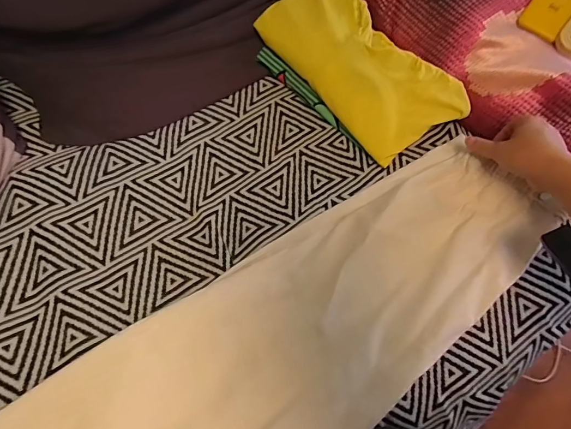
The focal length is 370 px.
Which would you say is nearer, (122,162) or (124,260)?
(124,260)

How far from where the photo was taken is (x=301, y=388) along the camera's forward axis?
0.452 m

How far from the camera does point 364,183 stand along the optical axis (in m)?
0.607

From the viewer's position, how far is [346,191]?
0.605m

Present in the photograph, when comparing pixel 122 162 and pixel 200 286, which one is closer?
pixel 200 286

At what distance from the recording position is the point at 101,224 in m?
0.577

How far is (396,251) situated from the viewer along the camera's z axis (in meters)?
0.513

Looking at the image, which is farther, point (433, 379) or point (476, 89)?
point (476, 89)

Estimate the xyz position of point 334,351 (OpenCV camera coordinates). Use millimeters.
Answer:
(62, 172, 464)

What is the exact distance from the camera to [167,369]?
1.515ft

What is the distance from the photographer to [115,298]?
53.7cm

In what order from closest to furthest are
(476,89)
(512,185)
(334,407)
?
(334,407)
(512,185)
(476,89)

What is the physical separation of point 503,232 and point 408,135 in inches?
7.84

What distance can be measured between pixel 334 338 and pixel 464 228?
24.4 cm

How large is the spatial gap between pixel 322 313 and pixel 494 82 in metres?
0.449

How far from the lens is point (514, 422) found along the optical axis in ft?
2.752

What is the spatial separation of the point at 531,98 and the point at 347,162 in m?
0.293

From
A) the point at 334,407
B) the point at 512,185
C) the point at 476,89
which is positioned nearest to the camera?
the point at 334,407

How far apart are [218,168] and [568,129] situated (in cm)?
53.9

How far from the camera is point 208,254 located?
568mm

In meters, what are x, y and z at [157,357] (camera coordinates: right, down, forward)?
(-0.159, 0.180, 0.469)

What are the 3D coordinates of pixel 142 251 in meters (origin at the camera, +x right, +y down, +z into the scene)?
(-0.218, 0.057, 0.572)

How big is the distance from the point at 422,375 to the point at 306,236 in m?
0.243
